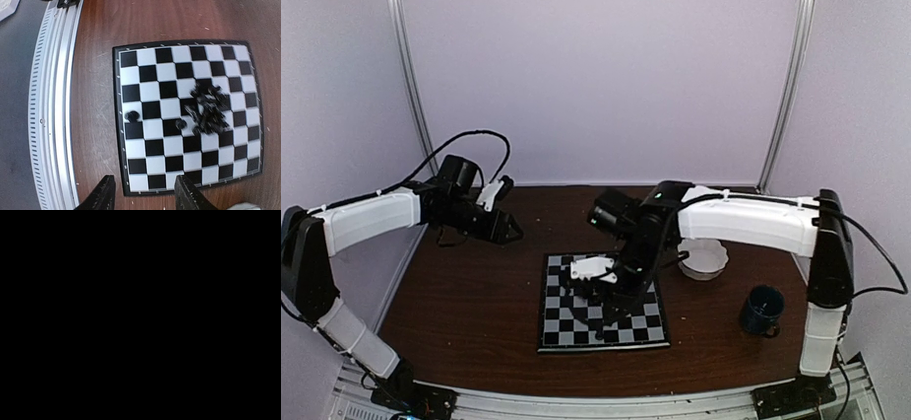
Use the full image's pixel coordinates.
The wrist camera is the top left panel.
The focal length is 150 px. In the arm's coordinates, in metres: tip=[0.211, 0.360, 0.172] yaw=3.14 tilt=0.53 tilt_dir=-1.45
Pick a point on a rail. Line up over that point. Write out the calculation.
Rail: at (53, 109)
Spot straight below the gripper: (151, 147)
Gap right in the image ≈ -0.206 m
Gap up in the image ≈ 0.067 m
Image right, in the arm's axes = (cos(yaw), sin(yaw)) = (cos(3.14), sin(3.14)) = (-1.000, 0.002)
Image up, in the arm's axes = (-sin(yaw), cos(yaw)) = (-0.002, -1.000)
Move = gap right * image right + gap up * image up = -0.206 * (-1.000, 0.002) + 0.067 * (-0.002, -1.000) = (0.206, -0.067) m
Target = tip + move = (0.211, 0.360) + (0.206, -0.067) = (0.417, 0.293) m
Length of the move = sqrt(0.206^2 + (-0.067)^2) = 0.217 m
Lined up already (within 0.02 m)? 0.217 >= 0.02, so no
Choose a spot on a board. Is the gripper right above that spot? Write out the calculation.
Board: at (149, 74)
Spot straight below the gripper: (151, 147)
Gap right in the image ≈ 0.000 m
Gap up in the image ≈ 0.122 m
Image right, in the arm's axes = (cos(yaw), sin(yaw)) = (cos(3.14), sin(3.14)) = (-1.000, 0.002)
Image up, in the arm's axes = (-sin(yaw), cos(yaw)) = (-0.002, -1.000)
Move = gap right * image right + gap up * image up = 0.000 * (-1.000, 0.002) + 0.122 * (-0.002, -1.000) = (0.000, -0.122) m
Target = tip + move = (0.211, 0.360) + (0.000, -0.122) = (0.211, 0.238) m
Length of the move = sqrt(0.000^2 + (-0.122)^2) = 0.122 m
Lined up (within 0.02 m)? 0.122 >= 0.02, so no
